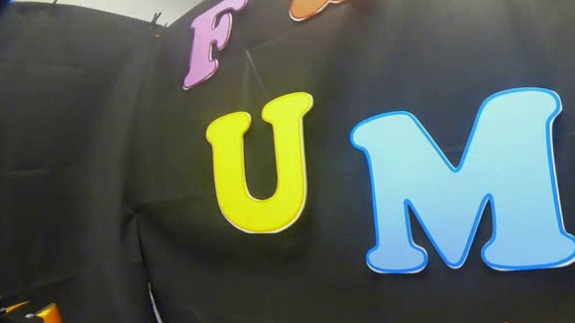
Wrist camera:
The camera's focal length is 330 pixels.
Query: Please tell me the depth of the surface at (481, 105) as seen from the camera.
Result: 38.9 cm
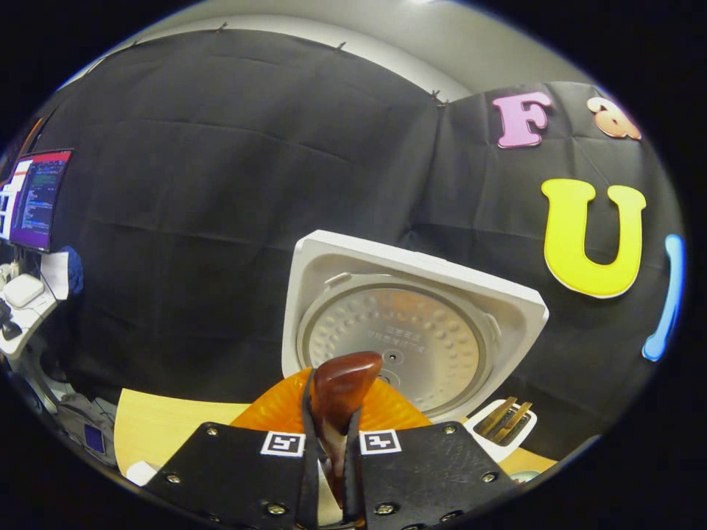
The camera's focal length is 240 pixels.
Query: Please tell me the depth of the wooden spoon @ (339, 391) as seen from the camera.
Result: 8.9 cm
